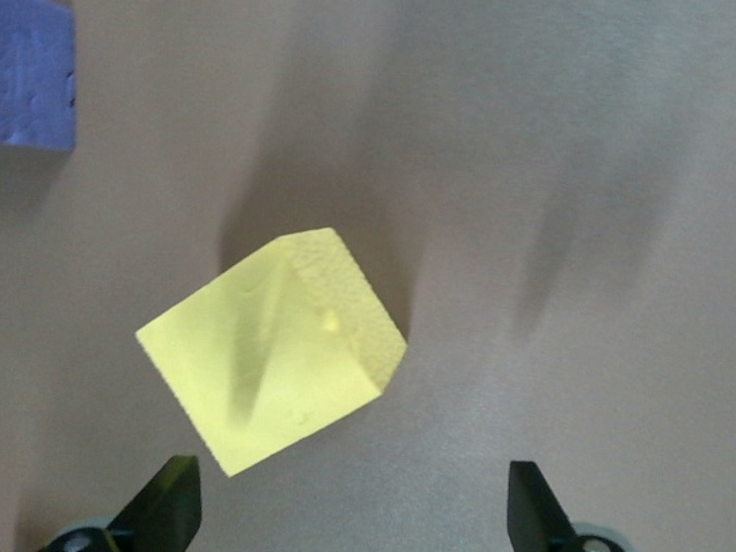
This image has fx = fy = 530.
Prompt: In the actual world, the surface at (647, 476) is how far from the surface at (156, 160)?
Response: 0.246 m

Prompt: What's nearer the camera in this picture, the surface at (566, 54) or the surface at (177, 176)?
Response: the surface at (566, 54)

Prompt: Measure how far the surface at (463, 252) and the surface at (482, 329) are from each other.
Response: 0.032 m

Prompt: Is the surface at (156, 160) less than 0.55 m away from where the picture was taken?
Response: yes

Prompt: Report the depth value at the surface at (482, 329).
Response: 0.212 m

Prompt: Kindly provide the distance between the surface at (696, 313) and the surface at (177, 176).
Response: 0.218 m

